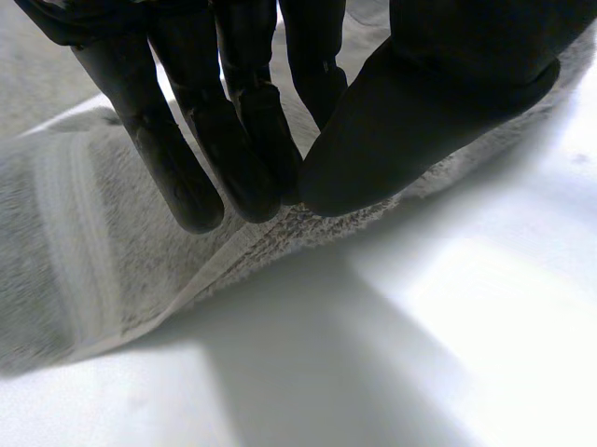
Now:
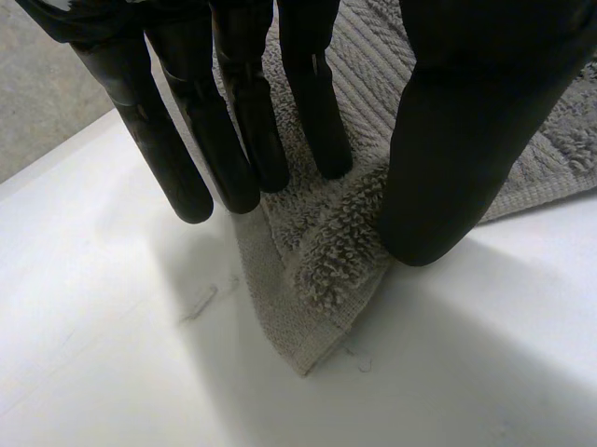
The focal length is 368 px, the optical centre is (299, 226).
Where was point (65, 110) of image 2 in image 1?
out of view
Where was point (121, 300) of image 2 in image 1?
out of view
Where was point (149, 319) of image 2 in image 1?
out of view
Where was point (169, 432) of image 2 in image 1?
out of view
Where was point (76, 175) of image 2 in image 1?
out of view
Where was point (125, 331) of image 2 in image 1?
out of view
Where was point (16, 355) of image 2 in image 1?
out of view
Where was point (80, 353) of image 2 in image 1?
out of view
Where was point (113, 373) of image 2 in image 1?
out of view
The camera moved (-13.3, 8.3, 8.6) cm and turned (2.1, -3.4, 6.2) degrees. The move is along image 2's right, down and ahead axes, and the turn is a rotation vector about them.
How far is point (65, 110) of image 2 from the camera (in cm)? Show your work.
Match in image 1: out of view, so can't triangulate
Estimated depth ≈ 56.3 cm
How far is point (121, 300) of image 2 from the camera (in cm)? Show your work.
Match in image 1: out of view, so can't triangulate
Estimated depth ≈ 16.2 cm
